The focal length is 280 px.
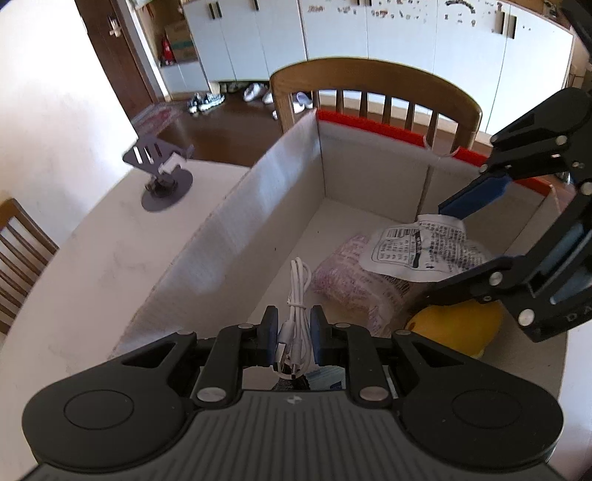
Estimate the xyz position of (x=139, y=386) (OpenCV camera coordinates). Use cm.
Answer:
(-3.9, 3.5, 5.6)

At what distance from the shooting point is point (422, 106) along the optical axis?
18.03 inches

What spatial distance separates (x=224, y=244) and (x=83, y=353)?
23.7 centimetres

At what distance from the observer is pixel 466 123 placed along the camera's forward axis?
411 millimetres

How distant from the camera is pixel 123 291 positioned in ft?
0.894

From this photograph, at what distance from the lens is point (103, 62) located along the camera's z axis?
1675 millimetres

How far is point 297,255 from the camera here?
0.868 ft

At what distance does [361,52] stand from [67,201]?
1.727 metres

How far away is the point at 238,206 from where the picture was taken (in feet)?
0.578

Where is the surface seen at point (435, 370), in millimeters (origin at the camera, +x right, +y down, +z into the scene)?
(40, 35, 66)

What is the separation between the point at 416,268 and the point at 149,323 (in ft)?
0.499

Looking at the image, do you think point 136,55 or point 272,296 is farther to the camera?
point 136,55

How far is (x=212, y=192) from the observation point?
1.111 feet

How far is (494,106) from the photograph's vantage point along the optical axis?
119.2 centimetres

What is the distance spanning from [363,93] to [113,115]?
3.113 ft

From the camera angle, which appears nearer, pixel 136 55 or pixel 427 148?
pixel 427 148

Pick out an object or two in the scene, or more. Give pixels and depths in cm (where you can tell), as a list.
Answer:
- grey phone stand [163, 174]: 30.1 cm
- pink patterned bag [351, 277]: 19.2 cm
- white table [93, 266]: 30.0 cm
- coiled white cable [296, 292]
- open cardboard box [222, 237]: 17.3 cm

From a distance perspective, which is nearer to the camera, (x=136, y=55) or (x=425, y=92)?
(x=425, y=92)
